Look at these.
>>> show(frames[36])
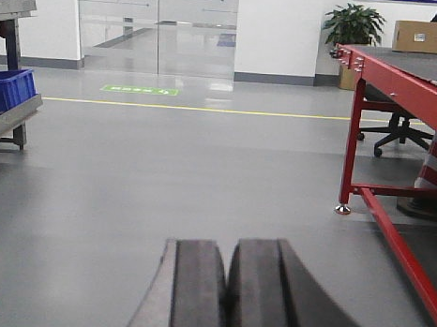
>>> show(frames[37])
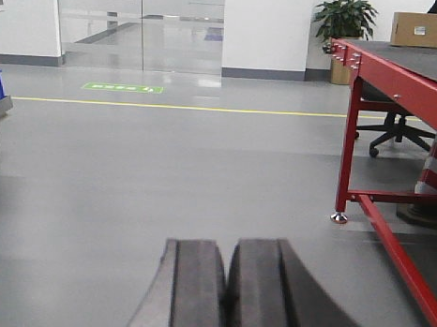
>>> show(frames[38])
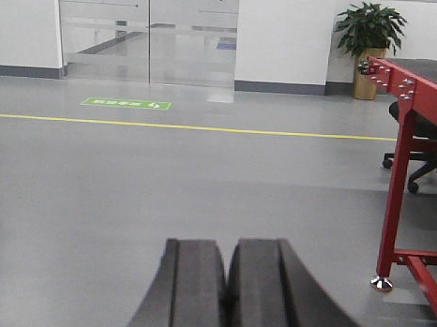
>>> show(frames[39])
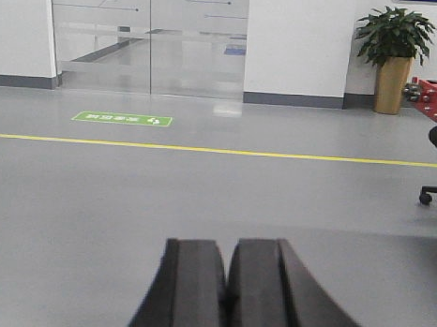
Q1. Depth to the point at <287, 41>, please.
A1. 415 cm

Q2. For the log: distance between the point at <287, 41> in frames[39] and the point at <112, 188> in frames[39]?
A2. 244 cm

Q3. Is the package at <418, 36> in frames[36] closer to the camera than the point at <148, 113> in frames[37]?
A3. yes

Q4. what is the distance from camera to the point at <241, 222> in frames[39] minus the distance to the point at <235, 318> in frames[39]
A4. 203 cm

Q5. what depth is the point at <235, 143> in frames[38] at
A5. 312 cm

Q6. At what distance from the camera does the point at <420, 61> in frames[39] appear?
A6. 413 cm

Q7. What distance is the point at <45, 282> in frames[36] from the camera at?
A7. 164 cm

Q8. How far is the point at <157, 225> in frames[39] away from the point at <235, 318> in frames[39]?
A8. 199 cm

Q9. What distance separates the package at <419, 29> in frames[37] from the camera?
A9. 207 cm

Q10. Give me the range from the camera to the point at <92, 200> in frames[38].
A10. 222 cm

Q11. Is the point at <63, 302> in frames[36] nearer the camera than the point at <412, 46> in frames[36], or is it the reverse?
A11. the point at <63, 302> in frames[36]

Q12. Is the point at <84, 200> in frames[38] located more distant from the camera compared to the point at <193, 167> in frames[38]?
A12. no

